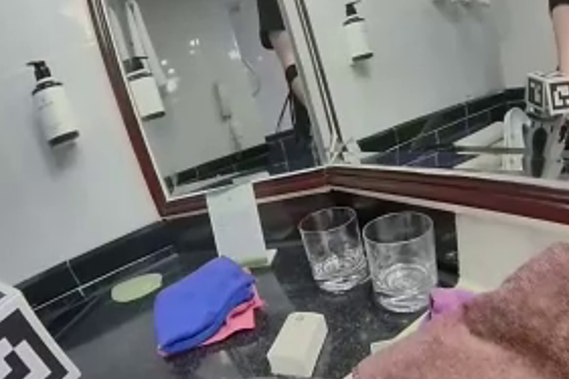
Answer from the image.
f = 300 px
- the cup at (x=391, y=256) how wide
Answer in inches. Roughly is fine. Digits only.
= 3
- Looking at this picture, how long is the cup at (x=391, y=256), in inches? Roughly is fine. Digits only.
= 4
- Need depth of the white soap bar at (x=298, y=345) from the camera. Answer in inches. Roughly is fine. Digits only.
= 11
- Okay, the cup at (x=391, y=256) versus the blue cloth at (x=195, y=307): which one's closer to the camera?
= cup
